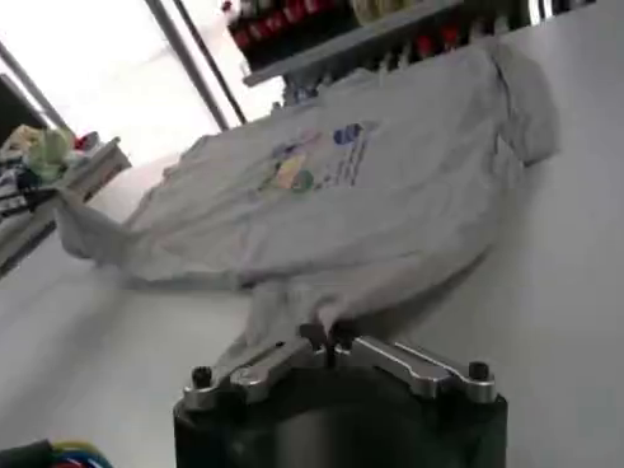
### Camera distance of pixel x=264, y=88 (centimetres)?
222.0 cm

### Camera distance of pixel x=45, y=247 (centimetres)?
74.8 cm

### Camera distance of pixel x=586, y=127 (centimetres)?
32.0 cm

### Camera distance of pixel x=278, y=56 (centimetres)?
144.0 cm

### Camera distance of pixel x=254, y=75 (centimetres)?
149.2 cm

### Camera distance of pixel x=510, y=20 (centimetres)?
121.1 cm

